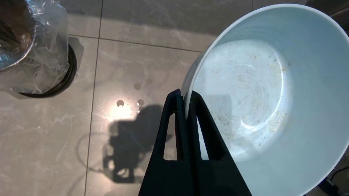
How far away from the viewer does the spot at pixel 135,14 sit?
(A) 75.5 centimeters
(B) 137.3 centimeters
A
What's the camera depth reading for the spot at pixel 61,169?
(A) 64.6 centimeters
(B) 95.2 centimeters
A
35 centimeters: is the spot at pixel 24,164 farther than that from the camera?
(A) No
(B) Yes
B
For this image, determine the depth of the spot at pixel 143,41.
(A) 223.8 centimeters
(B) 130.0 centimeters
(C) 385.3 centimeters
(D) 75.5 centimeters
D
